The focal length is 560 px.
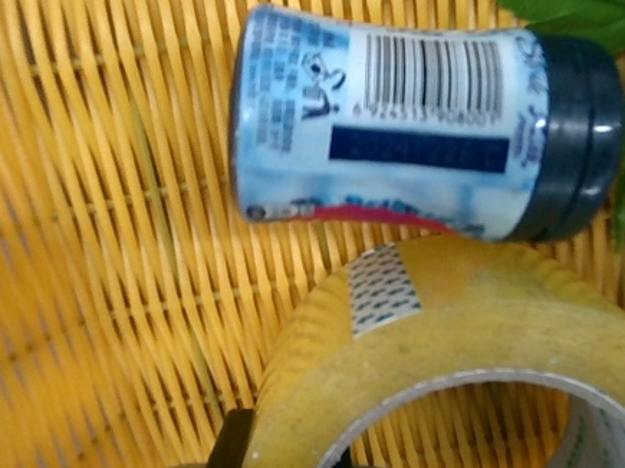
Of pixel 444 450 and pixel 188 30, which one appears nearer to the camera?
pixel 188 30

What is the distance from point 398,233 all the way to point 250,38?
3.01 inches

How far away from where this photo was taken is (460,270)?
4.83 inches

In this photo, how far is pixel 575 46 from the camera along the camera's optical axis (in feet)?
0.377

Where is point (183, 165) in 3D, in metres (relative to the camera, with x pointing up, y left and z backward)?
(0.020, 0.038, -0.165)

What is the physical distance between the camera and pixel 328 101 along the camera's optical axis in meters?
0.112

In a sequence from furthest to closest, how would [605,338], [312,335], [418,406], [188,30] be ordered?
[418,406] → [188,30] → [312,335] → [605,338]

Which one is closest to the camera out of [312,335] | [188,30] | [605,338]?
[605,338]

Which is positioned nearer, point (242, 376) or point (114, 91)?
point (114, 91)

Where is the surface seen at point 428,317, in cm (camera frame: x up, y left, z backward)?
(-1.6, -2.2, -10.6)

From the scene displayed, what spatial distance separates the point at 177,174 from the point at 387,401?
94 millimetres

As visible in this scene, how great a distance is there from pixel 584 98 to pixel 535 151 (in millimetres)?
14

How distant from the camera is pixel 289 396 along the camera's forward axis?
111 mm

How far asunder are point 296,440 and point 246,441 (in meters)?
0.031

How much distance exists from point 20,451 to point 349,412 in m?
0.092

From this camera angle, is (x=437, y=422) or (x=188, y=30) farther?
(x=437, y=422)

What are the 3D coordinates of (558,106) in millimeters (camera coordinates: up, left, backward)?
(25, -49, -110)

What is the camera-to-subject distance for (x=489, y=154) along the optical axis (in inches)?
4.43

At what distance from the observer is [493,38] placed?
117mm

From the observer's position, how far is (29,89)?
15.9 centimetres

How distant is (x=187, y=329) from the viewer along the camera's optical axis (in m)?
0.176

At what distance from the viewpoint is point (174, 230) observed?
17.0cm

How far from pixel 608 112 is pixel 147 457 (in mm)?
172
